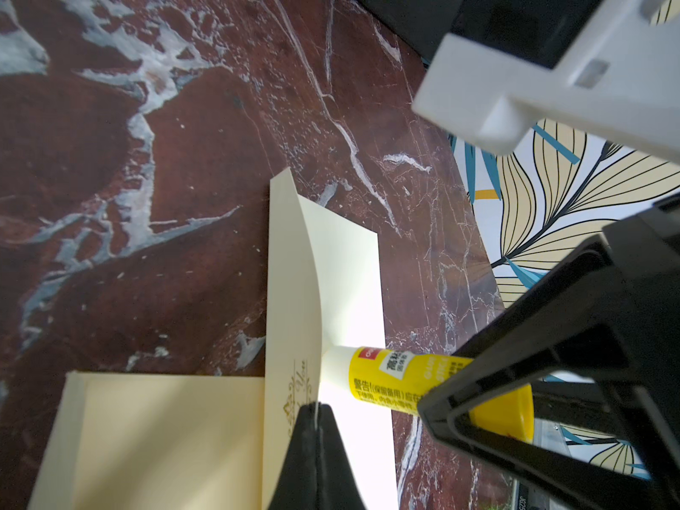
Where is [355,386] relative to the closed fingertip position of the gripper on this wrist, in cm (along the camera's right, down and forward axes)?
(1.6, 1.1, 4.8)

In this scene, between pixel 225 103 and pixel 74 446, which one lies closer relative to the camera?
pixel 74 446

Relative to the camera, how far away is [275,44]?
0.198 metres

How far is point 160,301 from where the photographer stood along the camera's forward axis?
0.108 metres

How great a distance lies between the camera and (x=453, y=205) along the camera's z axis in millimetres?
426

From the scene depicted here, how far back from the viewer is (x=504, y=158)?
1.693ft

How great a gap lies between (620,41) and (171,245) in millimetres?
146

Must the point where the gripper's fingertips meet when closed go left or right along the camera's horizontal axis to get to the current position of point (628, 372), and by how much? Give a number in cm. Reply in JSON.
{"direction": "right", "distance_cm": 7.2}

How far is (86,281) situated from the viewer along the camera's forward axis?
91 millimetres

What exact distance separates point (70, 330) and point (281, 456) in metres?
0.088

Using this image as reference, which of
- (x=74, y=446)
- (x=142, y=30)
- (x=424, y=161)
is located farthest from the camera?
(x=424, y=161)

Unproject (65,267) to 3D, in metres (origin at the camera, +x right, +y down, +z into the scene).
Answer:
(-0.092, 0.004, 0.088)

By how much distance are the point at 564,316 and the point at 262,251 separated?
0.124 m

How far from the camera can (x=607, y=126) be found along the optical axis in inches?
2.70

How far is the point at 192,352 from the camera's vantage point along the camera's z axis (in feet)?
0.371

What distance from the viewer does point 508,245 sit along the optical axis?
1.827 ft

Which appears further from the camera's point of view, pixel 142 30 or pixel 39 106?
pixel 142 30

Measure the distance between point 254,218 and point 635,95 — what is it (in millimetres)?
140

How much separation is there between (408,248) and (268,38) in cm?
20.0

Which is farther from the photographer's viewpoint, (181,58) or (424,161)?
(424,161)

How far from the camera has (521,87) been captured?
7.5 centimetres

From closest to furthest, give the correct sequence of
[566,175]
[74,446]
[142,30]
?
1. [74,446]
2. [142,30]
3. [566,175]

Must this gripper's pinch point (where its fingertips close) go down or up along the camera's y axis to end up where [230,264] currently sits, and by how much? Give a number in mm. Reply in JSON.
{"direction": "up", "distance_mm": 46}

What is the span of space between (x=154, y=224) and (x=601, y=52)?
14.4 centimetres

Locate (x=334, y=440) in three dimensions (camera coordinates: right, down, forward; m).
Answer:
(-0.002, 0.046, 0.076)

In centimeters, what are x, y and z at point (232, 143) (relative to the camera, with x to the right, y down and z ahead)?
(-5.9, -5.7, 15.1)

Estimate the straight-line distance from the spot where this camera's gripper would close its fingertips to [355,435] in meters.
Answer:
0.096
